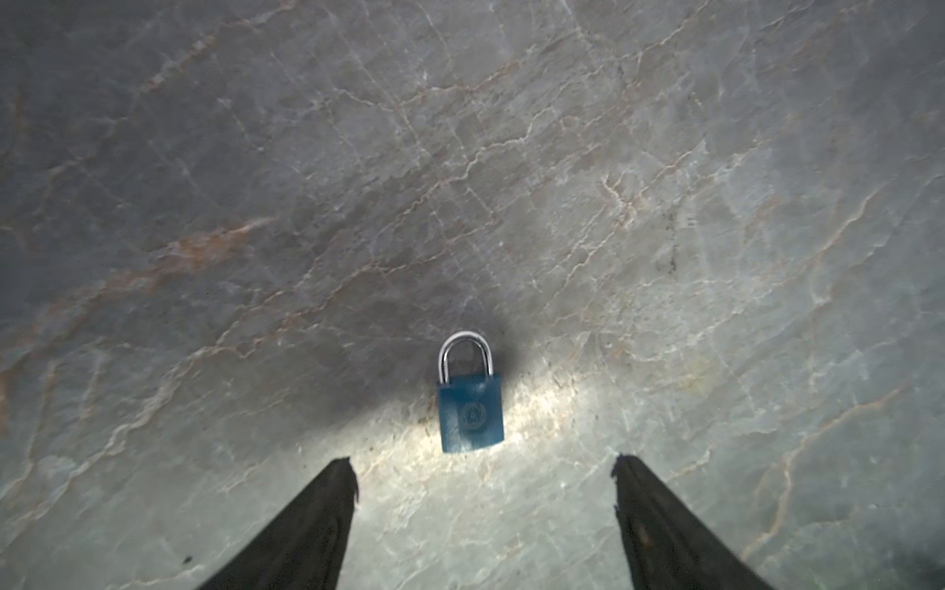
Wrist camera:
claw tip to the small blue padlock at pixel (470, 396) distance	3 centimeters.
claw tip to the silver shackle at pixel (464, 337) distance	5 centimeters.
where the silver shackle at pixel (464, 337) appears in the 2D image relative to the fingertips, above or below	Above.
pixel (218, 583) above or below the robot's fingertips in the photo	Below.
